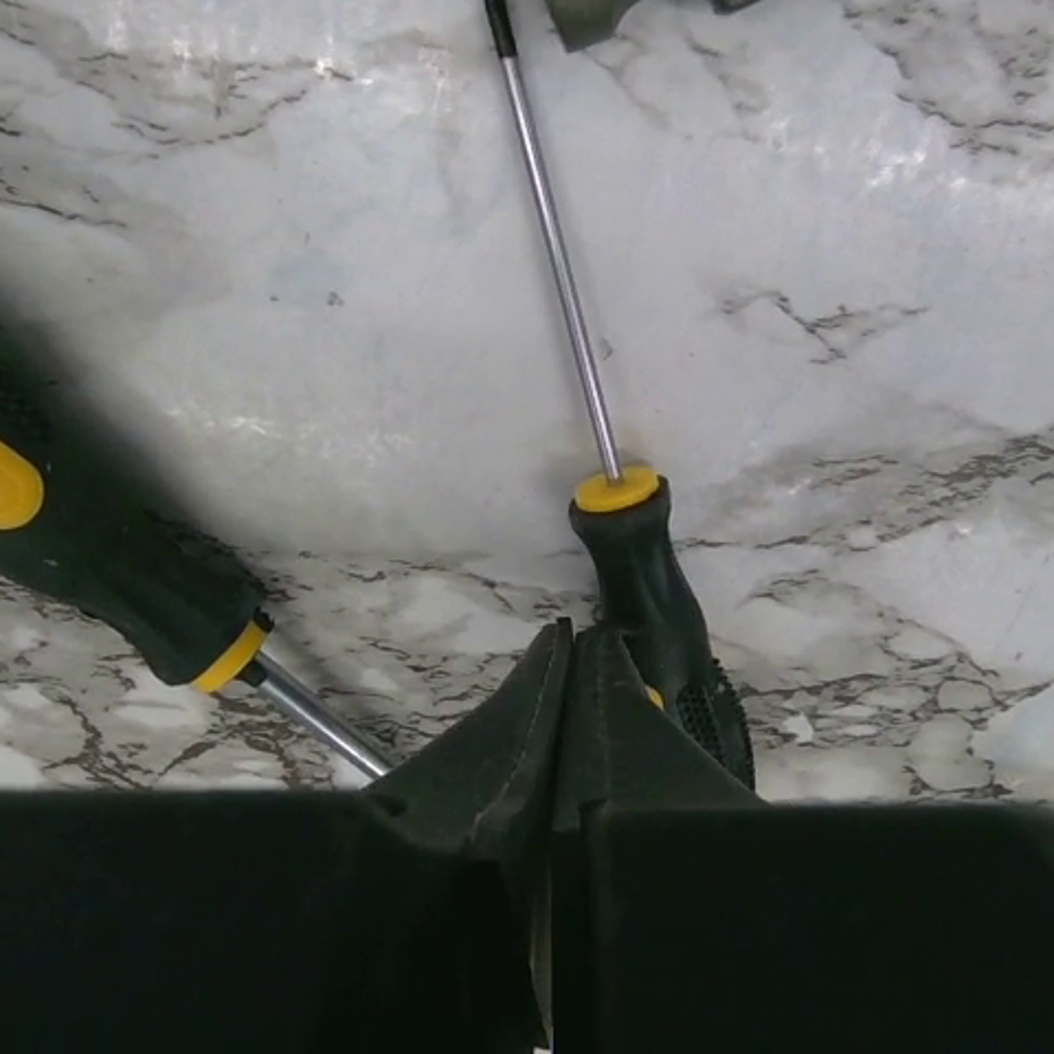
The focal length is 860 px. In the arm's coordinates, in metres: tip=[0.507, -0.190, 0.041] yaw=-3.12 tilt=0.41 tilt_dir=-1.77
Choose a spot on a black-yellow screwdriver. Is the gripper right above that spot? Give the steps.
Black-yellow screwdriver: at (620, 510)
Where the gripper would land: (576, 592)
Error right in the image ~ 0.007 m
Error up in the image ~ 0.023 m
Image right, in the arm's axes = (cos(yaw), sin(yaw)) = (cos(-3.12), sin(-3.12)) = (-1.000, -0.022)
Image up, in the arm's axes = (-sin(yaw), cos(yaw)) = (0.022, -1.000)
Move = error right * image right + error up * image up = 0.007 * (-1.000, -0.022) + 0.023 * (0.022, -1.000) = (-0.006, -0.023) m
New position = tip + move = (0.507, -0.190) + (-0.006, -0.023) = (0.501, -0.213) m
Distance to move = sqrt((-0.006)**2 + (-0.023)**2) = 0.024 m
Lined up (within 0.02 m)? 0.024 >= 0.02, so no
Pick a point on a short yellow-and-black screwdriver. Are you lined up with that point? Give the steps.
Short yellow-and-black screwdriver: at (9, 481)
Where the gripper would land: (576, 592)
Error right in the image ~ -0.083 m
Error up in the image ~ 0.035 m
Image right, in the arm's axes = (cos(yaw), sin(yaw)) = (cos(-3.12), sin(-3.12)) = (-1.000, -0.022)
Image up, in the arm's axes = (-sin(yaw), cos(yaw)) = (0.022, -1.000)
Move = error right * image right + error up * image up = -0.083 * (-1.000, -0.022) + 0.035 * (0.022, -1.000) = (0.084, -0.033) m
New position = tip + move = (0.507, -0.190) + (0.084, -0.033) = (0.591, -0.223) m
Distance to move = sqrt(0.084**2 + (-0.033)**2) = 0.090 m
Lined up (within 0.02 m)? 0.090 >= 0.02, so no
